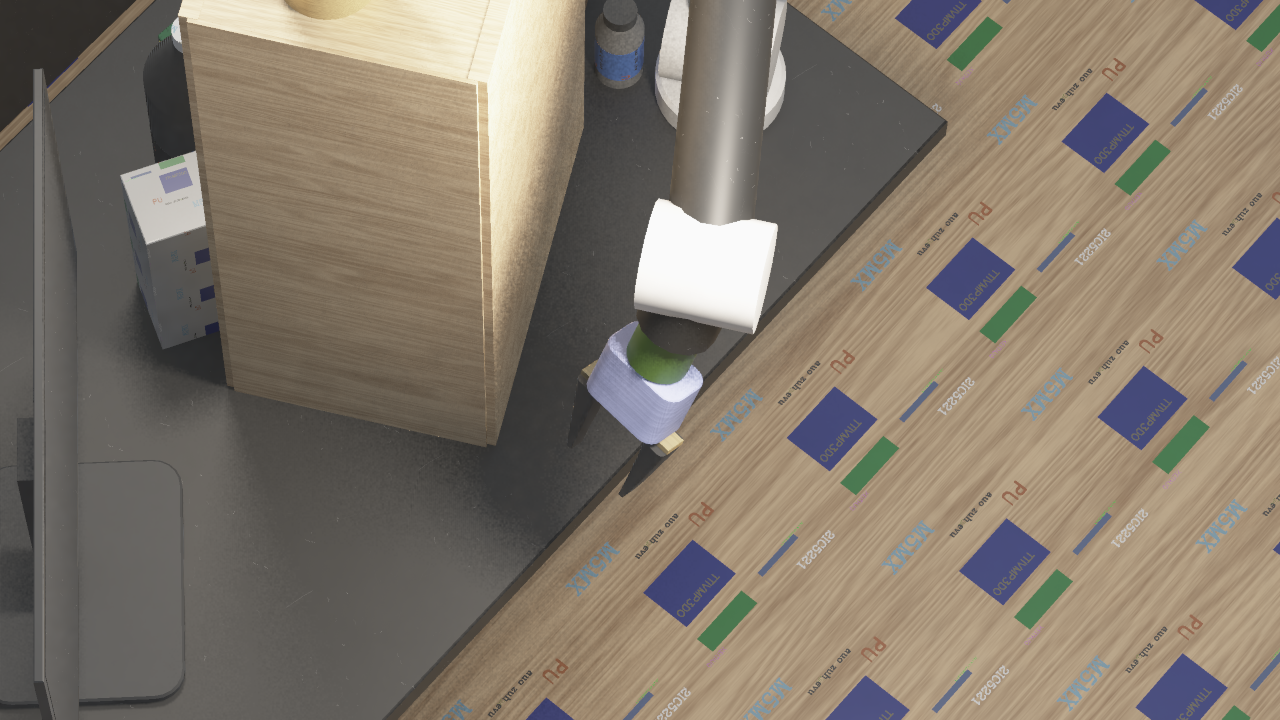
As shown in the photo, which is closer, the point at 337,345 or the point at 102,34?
the point at 337,345

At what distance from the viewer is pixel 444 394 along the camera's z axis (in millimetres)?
4378

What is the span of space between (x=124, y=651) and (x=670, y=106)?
0.688 m

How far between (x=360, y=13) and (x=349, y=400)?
620mm

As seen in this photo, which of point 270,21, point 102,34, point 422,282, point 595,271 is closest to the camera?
point 270,21

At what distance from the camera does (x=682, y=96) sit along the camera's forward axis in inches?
160.29

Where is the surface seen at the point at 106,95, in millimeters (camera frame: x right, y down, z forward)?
(-473, -235, 4597)

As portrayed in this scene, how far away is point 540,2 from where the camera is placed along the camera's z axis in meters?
4.080

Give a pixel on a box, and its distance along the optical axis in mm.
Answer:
(171, 248), 4330 mm

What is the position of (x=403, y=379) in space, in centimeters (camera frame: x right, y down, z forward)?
(-19.9, 1.6, 437.1)

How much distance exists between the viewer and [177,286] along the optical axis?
4395mm

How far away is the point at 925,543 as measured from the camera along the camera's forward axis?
508.3 centimetres

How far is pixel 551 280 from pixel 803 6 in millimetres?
901

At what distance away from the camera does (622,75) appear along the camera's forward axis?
4.586m

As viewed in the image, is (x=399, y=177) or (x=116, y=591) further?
(x=116, y=591)

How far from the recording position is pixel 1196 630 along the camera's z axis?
5048 millimetres

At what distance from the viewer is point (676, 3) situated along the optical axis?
4.490m

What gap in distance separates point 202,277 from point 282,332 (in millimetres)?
101
